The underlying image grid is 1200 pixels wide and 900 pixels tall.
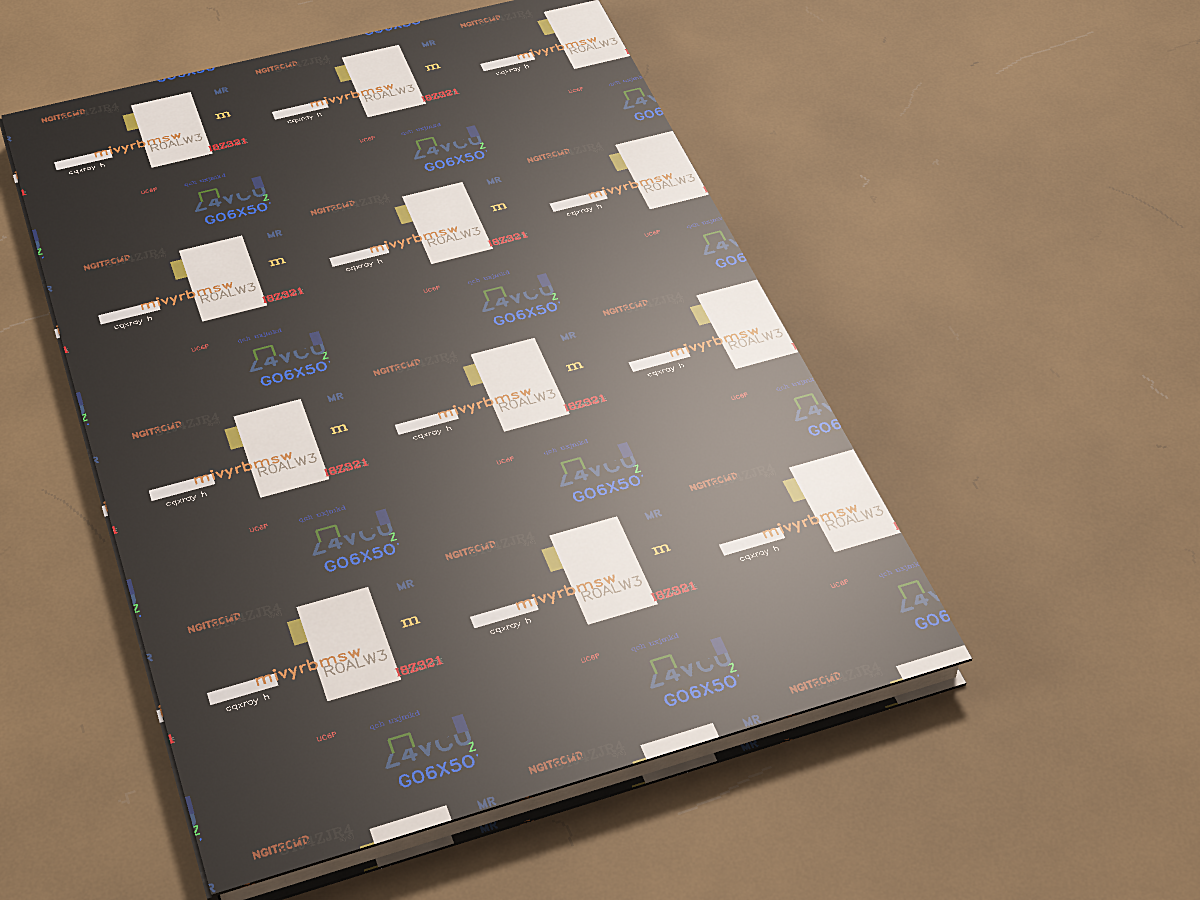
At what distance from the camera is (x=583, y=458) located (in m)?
0.48

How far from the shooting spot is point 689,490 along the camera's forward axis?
1.546 feet

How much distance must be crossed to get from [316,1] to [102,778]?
25.2cm

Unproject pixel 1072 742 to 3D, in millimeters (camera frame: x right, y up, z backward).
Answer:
(98, -61, -442)

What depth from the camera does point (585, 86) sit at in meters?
0.56

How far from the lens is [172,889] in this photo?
16.53 inches

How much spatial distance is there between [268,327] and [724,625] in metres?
0.14

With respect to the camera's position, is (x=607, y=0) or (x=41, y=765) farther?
(x=607, y=0)

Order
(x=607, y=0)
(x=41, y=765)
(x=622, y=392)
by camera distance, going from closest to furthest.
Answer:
(x=41, y=765) < (x=622, y=392) < (x=607, y=0)

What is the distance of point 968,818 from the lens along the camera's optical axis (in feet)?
1.41

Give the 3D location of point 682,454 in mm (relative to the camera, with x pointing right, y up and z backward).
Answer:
(18, -1, -478)

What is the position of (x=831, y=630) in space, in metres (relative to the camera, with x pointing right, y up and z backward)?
(0.049, -0.038, -0.447)

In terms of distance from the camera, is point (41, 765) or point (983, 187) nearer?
point (41, 765)

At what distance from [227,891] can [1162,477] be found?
0.23 m

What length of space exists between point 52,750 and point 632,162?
207 mm

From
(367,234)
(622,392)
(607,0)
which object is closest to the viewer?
(622,392)

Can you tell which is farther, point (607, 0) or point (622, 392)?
point (607, 0)

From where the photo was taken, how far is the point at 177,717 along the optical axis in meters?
0.43

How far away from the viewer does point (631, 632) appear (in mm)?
447

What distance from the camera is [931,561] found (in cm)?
47.2

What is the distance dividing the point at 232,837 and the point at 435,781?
0.134ft

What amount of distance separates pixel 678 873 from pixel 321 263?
0.18 meters

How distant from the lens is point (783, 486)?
0.47m
